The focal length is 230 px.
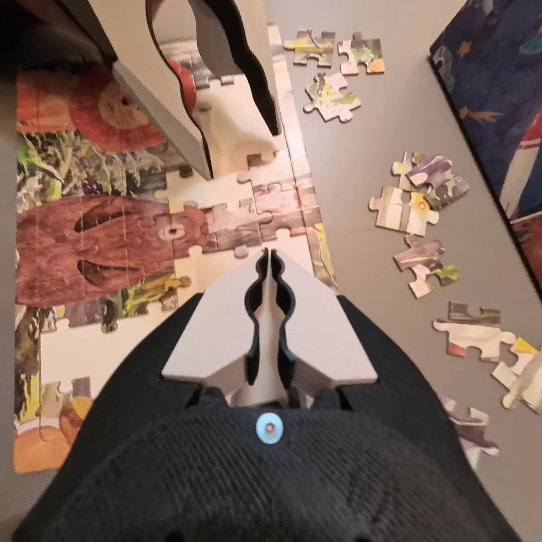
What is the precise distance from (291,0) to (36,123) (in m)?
0.234

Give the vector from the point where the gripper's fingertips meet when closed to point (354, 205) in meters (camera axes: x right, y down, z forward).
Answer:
(0.061, -0.033, 0.012)

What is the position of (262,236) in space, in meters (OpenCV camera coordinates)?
(-0.006, -0.024, 0.161)

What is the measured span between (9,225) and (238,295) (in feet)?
0.640

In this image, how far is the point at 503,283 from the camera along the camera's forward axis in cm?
15.2

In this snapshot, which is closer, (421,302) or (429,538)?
(429,538)

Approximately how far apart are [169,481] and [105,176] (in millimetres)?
199

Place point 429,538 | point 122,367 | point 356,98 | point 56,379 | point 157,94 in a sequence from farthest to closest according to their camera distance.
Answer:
point 356,98, point 56,379, point 157,94, point 122,367, point 429,538

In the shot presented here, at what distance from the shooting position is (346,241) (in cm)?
16.0

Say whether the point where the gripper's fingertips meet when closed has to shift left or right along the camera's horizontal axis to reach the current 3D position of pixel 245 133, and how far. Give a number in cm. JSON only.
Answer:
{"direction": "left", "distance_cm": 2.0}

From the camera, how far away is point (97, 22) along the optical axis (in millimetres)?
91

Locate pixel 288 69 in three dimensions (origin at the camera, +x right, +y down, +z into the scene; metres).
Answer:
(0.015, -0.163, 0.185)

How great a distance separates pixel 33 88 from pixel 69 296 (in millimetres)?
177

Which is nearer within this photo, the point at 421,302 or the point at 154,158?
the point at 421,302

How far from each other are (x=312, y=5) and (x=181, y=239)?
0.230 m

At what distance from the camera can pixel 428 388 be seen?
6.2 cm

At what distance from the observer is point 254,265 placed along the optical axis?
0.113 m

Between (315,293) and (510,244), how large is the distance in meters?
0.161

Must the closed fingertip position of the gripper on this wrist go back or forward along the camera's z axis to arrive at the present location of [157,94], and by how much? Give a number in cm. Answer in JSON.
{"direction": "back", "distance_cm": 4.3}

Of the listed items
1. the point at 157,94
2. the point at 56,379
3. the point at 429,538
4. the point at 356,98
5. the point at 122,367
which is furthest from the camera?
the point at 356,98

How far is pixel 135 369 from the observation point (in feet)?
0.216

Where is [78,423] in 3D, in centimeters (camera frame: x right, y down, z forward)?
(-12.0, 9.5, 14.2)

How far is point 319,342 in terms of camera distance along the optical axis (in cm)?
7.4

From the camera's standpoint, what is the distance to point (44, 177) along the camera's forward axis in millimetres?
171

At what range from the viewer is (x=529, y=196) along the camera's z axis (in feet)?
0.474

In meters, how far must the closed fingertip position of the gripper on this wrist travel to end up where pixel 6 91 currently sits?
0.254

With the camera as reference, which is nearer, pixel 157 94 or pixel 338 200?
pixel 157 94
